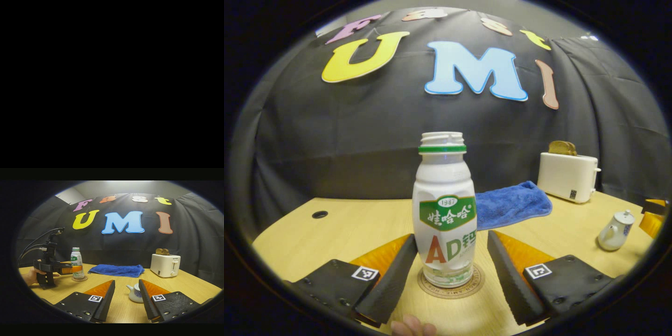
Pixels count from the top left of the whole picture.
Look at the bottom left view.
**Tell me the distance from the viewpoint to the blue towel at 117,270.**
about 437 millimeters

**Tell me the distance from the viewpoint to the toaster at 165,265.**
about 294 millimeters

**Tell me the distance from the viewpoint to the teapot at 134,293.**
about 154 millimeters

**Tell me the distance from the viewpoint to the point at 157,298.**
about 49 millimeters

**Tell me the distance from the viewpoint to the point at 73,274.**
about 305 millimeters

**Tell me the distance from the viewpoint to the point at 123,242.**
about 549 millimeters

